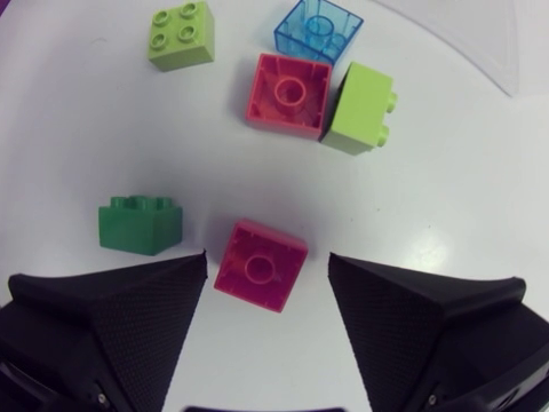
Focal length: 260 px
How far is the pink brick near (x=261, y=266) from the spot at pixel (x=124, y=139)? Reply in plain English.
I'd say 4.1 inches.
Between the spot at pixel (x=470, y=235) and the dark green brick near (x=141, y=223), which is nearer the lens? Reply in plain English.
It looks like the dark green brick near (x=141, y=223) is nearer.
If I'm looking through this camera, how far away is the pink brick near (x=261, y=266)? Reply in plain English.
Estimated at 4.4 inches.
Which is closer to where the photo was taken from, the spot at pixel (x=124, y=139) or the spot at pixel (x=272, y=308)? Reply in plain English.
The closer one is the spot at pixel (x=272, y=308).
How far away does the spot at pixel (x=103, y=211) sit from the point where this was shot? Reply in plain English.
Roughly 3.9 inches.
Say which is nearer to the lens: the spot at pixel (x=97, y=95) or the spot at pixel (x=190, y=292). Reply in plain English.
The spot at pixel (x=190, y=292) is the nearer one.
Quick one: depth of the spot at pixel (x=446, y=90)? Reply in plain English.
4.6 inches or so.
